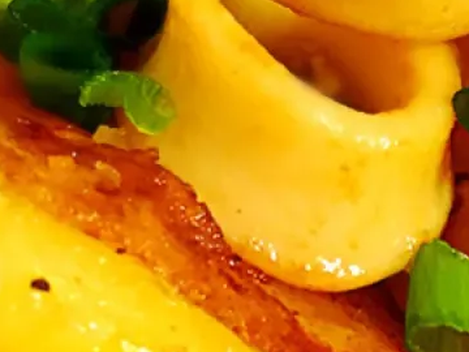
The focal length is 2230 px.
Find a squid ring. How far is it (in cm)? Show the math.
Location: (306, 131)
Opposite edges: (170, 8), (422, 241)
Apparent size = sqrt((422 - 170)^2 + (241 - 8)^2) = 343 px
Physical size ≈ 3.4 cm
Distance from the camera = focal length * physical size / apparent size = 2230 * 3.4 / 343 = 22.1 cm
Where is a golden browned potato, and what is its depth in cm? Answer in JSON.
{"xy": [63, 301], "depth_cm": 20.2}
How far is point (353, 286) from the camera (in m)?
0.222
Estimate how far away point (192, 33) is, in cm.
22.5
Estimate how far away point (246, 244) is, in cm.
22.1
